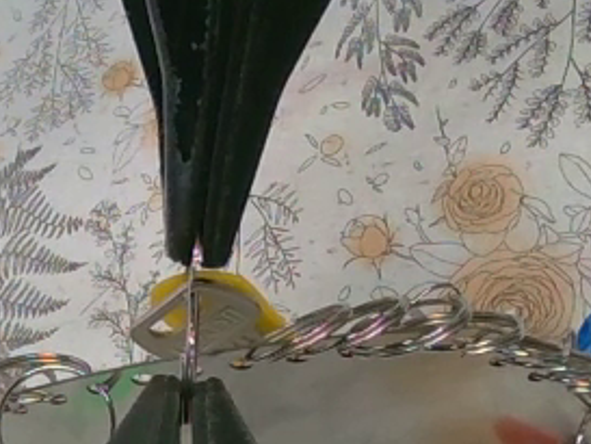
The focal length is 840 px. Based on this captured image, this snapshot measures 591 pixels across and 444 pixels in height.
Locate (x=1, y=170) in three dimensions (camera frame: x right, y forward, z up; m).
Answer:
(-0.145, 0.404, 0.026)

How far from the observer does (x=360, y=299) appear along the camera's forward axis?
0.923ft

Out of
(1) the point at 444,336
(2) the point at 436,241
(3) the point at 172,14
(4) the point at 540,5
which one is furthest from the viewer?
(4) the point at 540,5

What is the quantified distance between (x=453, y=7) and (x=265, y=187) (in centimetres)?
9.9

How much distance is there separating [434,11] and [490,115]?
0.196 feet

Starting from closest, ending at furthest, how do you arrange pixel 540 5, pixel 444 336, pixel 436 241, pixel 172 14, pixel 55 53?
pixel 172 14 < pixel 444 336 < pixel 436 241 < pixel 540 5 < pixel 55 53

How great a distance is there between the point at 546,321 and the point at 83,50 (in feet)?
0.907

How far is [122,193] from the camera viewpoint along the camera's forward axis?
14.09 inches

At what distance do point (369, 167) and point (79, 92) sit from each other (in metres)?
0.172

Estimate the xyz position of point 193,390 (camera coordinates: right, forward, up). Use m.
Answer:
(-0.017, 0.135, -0.027)

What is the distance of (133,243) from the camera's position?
0.339 meters

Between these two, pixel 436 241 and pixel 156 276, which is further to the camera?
pixel 156 276

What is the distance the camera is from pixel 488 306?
26.4 centimetres

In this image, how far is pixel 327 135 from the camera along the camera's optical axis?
326 millimetres

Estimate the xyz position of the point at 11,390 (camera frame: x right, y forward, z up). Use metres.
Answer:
(-0.055, 0.156, -0.032)

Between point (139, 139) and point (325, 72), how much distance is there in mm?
88

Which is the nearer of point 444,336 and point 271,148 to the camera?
point 444,336

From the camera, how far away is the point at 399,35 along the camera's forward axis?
338mm

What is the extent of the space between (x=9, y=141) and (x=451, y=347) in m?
0.313

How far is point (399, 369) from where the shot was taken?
0.163m

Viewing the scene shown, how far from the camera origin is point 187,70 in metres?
0.128

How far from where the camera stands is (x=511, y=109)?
297mm

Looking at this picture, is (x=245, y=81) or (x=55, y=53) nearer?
(x=245, y=81)
